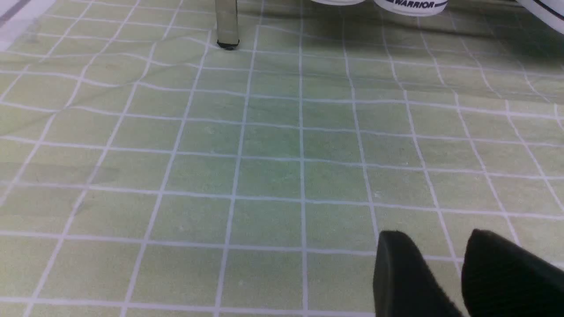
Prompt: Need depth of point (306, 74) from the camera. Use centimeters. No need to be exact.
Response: 39 cm

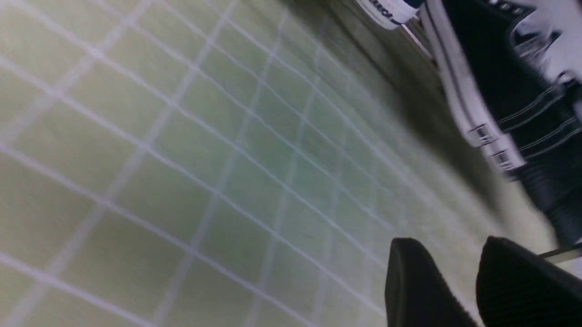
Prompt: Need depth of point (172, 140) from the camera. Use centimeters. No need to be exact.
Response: 22 cm

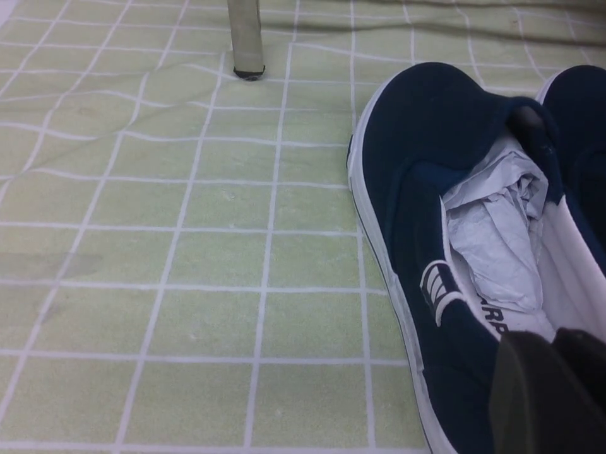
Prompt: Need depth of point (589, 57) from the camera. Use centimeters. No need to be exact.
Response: 45 cm

